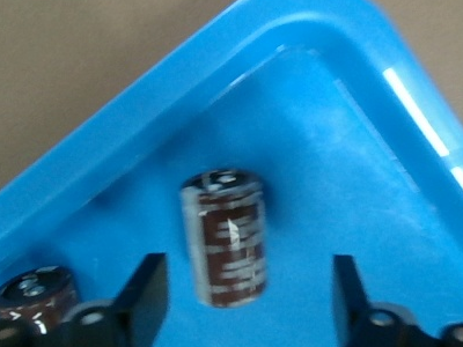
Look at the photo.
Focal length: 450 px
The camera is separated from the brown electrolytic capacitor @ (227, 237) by 0.171 meters.
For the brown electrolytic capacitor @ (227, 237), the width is 0.030 meters.
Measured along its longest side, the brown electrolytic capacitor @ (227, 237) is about 0.055 meters.
